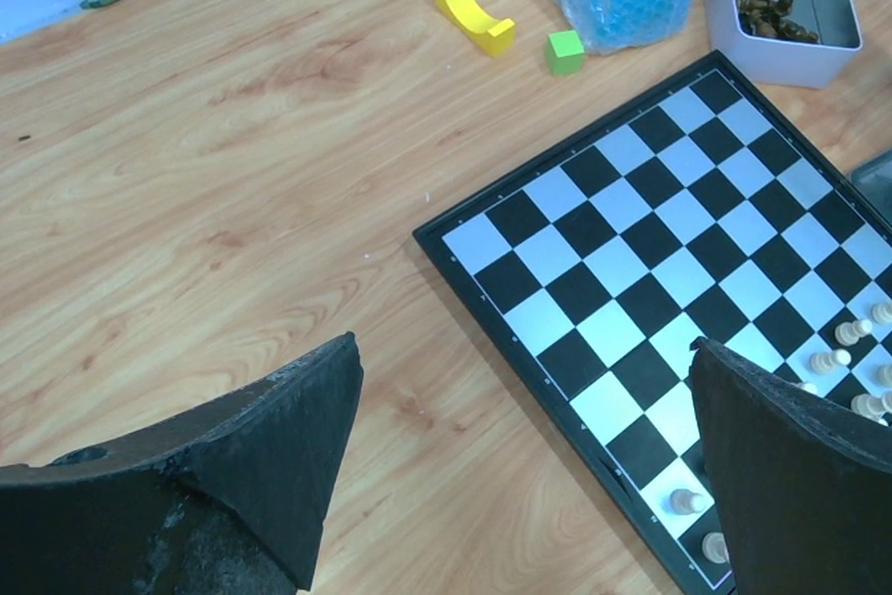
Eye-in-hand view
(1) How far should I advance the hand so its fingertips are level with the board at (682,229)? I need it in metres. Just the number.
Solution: 0.222
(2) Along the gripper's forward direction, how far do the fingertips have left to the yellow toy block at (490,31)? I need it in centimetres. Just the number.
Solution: 37.7
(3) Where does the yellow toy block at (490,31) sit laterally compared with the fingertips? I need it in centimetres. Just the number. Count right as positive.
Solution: -3.3
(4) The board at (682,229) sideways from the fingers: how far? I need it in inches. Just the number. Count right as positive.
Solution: 4.5
